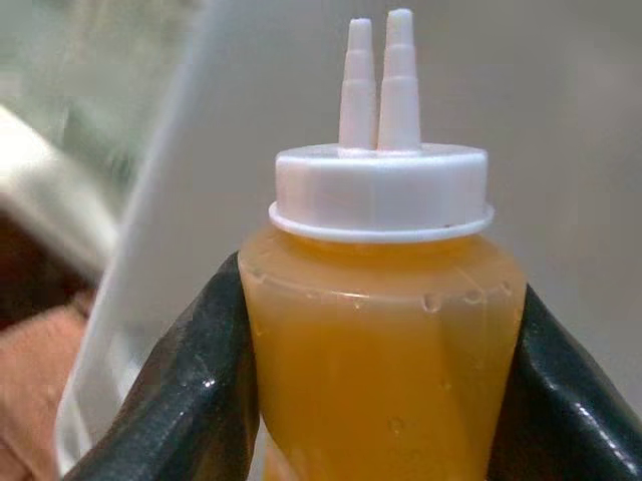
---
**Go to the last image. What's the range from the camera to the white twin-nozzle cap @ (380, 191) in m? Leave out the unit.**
0.057

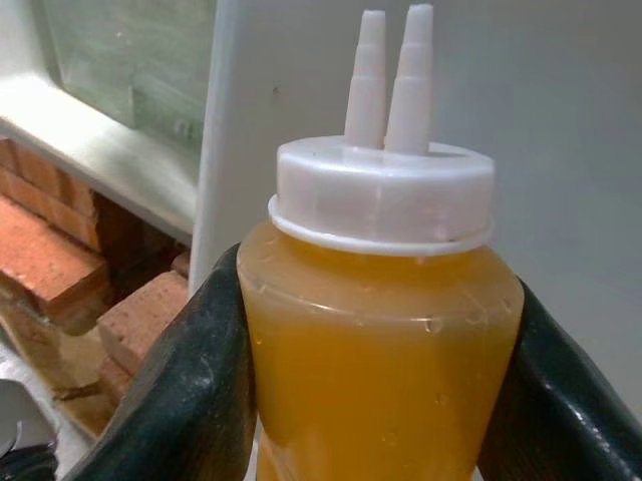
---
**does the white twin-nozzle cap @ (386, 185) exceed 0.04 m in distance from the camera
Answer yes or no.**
Yes

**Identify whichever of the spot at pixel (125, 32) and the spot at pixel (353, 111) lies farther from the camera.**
spot at pixel (125, 32)

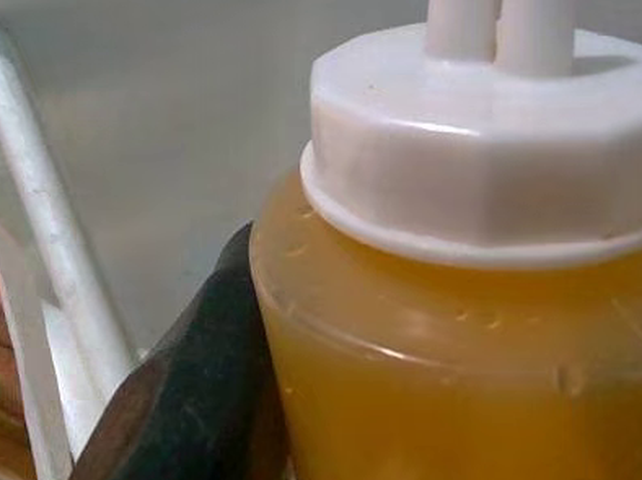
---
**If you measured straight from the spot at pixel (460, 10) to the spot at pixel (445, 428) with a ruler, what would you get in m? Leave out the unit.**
0.037

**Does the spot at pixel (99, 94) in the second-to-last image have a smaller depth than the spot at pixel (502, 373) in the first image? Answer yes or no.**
No

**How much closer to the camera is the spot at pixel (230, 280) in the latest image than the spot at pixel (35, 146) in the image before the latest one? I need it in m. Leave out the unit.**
0.394

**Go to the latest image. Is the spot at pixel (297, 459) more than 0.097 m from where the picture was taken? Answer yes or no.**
No

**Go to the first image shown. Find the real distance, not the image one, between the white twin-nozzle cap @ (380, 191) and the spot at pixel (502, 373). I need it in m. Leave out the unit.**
0.033

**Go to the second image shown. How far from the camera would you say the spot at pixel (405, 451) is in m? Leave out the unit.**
0.061

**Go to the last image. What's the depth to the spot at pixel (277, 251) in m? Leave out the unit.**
0.065

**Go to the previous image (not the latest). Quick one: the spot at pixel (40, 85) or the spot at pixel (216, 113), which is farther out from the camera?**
spot at pixel (40, 85)

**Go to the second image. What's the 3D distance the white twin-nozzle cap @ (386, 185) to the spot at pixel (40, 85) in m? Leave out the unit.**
0.602

